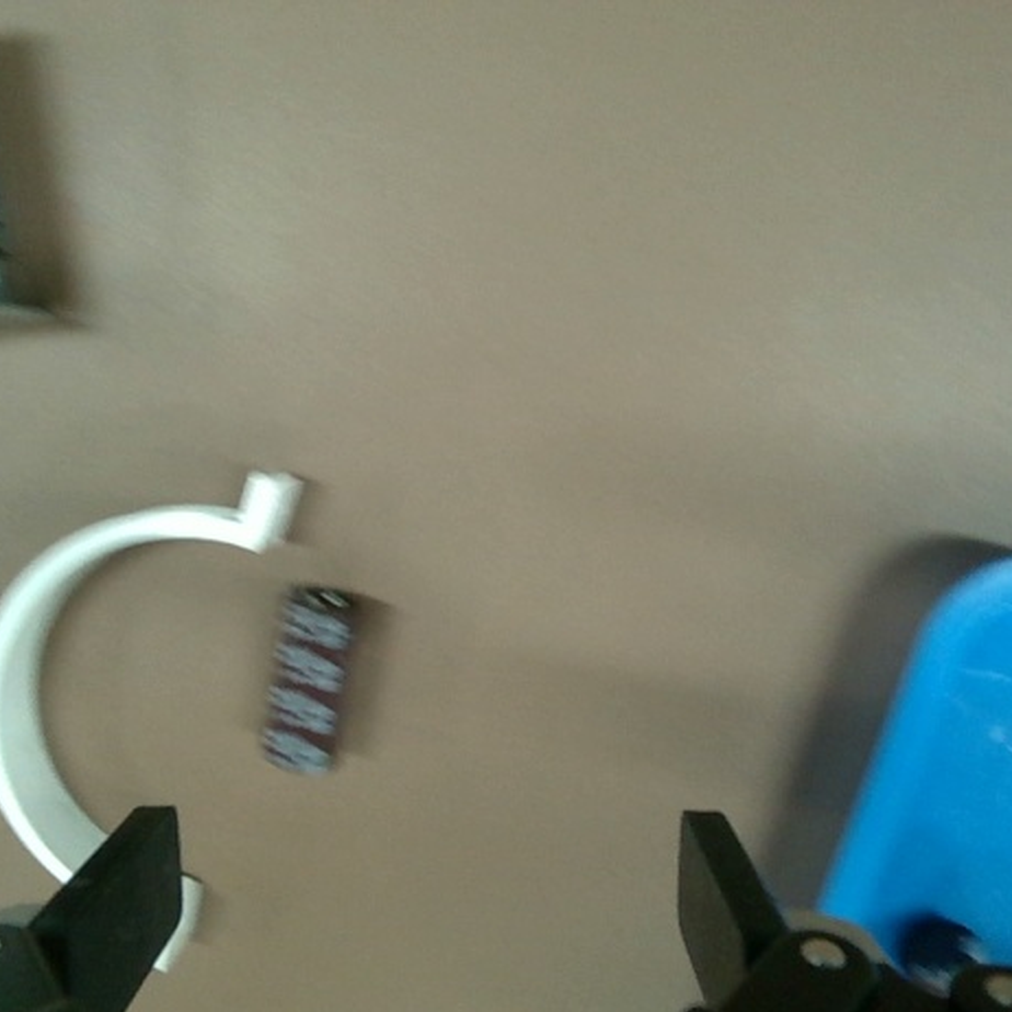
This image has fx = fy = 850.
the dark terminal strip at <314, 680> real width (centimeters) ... 2.5
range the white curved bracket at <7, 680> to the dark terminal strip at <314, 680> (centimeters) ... 12.0
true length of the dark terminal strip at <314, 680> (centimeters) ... 6.5
